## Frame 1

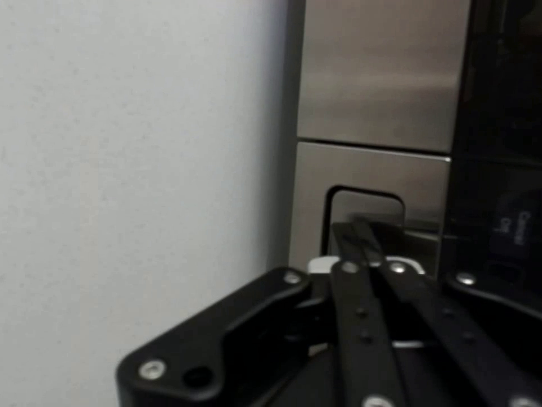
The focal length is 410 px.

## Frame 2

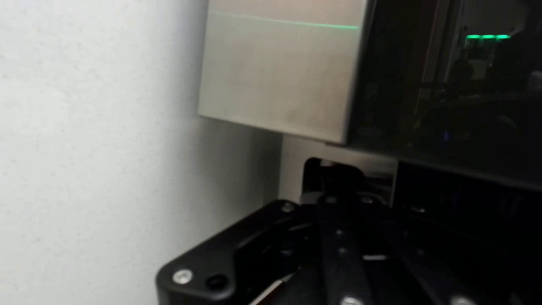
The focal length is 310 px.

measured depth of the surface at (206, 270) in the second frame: 3.5 in.
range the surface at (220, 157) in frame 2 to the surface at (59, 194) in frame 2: 3.1 in.
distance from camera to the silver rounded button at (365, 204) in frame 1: 6.5 in.
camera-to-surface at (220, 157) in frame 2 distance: 6.7 in.
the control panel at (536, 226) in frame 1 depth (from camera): 5.4 in.
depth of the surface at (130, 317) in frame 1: 5.8 in.
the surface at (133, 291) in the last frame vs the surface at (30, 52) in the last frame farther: The surface at (133, 291) in the last frame.
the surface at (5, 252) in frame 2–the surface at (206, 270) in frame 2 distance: 2.7 in.
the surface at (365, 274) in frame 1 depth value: 4.9 in.
